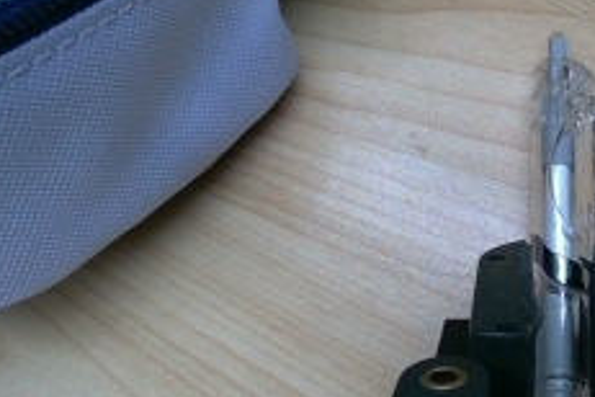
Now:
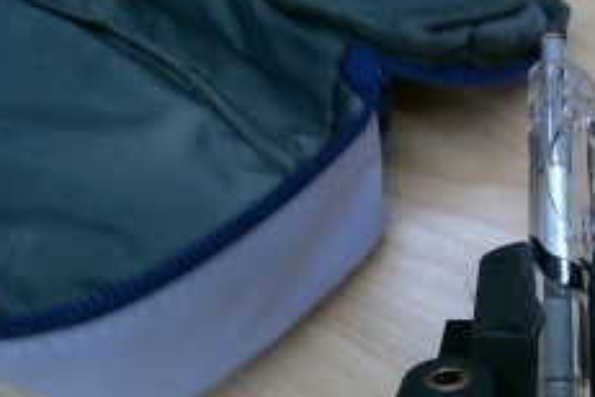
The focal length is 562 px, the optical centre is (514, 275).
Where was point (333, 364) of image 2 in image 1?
[244, 249]
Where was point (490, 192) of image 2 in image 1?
[437, 19]
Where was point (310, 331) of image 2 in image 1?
[211, 211]
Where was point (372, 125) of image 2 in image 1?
out of view
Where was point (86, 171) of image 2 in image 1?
out of view
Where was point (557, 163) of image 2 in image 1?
moved
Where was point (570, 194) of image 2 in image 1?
moved
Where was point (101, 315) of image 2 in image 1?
out of view
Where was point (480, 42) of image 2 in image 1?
out of view
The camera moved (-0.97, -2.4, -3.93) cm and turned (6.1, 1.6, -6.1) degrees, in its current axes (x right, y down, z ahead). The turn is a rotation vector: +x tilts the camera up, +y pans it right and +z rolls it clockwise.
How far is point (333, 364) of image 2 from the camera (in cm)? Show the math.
Match in image 1: (244, 249)
Lens distortion: small
With the camera's turn undone = (244, 249) rotated by (-6.1, -1.6, 6.1) degrees = (226, 279)
Parallax in x = 226 − 333 = -107 px
Pixels from centre = 226 − 514 = -288 px
Depth = (focal length × move right − pixels from centre × move ahead) ÷ parallax = (562 × (-0.97) − (-288) × (-3.93)) ÷ (-107) = (-545.14 − 1131.84) ÷ (-107) = -1676.98 ÷ (-107) = 15.7 cm
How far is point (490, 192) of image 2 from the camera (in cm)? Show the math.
Match in image 1: (437, 19)
Lens distortion: small
With the camera's turn undone = (437, 19) rotated by (-6.1, -1.6, 6.1) degrees = (448, 80)
Parallax in y = 80 − 192 = -112 px
Pixels from centre = 80 − 275 = -195 px
Depth = (focal length × move down − pixels from centre × move ahead) ÷ parallax = (562 × (-2.4) − (-195) × (-3.93)) ÷ (-112) = (-1348.8 − 766.35) ÷ (-112) = -2115.15 ÷ (-112) = 18.9 cm
